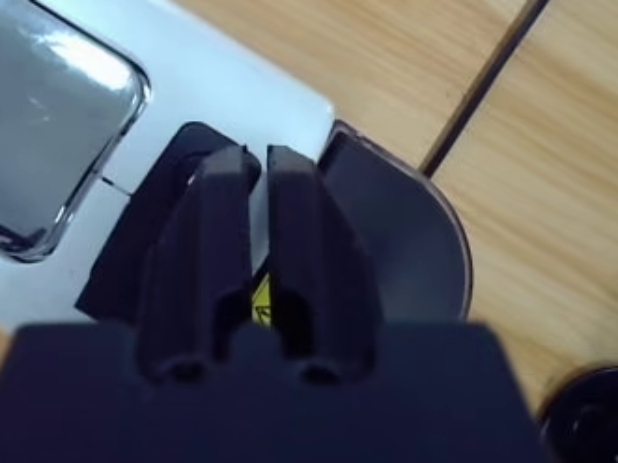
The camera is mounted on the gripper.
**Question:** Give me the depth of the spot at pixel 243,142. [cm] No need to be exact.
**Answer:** Roughly 12 cm from the viewpoint.

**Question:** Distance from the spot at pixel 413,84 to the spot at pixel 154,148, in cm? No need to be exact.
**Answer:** I get 27 cm.

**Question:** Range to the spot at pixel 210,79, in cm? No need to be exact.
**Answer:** Roughly 12 cm from the viewpoint.

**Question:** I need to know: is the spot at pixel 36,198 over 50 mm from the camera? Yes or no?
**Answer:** Yes

